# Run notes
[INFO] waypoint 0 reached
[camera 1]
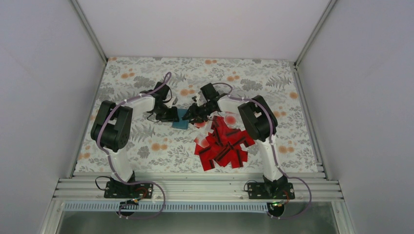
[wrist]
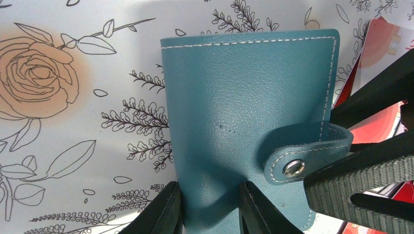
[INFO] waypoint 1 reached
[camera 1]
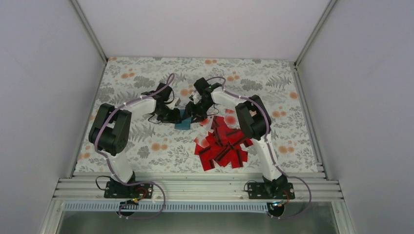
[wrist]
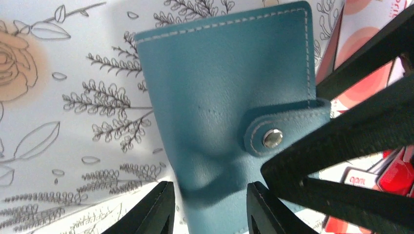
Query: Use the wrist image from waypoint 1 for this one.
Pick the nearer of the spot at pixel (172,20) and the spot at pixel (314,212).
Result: The spot at pixel (172,20)
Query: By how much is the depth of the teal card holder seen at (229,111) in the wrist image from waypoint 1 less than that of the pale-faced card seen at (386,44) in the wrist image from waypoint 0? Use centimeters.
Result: 4.1 cm
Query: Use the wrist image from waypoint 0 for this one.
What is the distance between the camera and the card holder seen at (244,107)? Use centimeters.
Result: ~7.8 cm
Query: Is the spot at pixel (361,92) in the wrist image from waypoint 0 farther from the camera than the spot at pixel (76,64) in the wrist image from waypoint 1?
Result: Yes
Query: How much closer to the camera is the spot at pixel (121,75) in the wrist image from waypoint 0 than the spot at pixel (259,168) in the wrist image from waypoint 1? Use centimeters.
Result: 2.1 cm
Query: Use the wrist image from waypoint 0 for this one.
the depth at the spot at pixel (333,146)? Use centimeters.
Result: ~8.7 cm
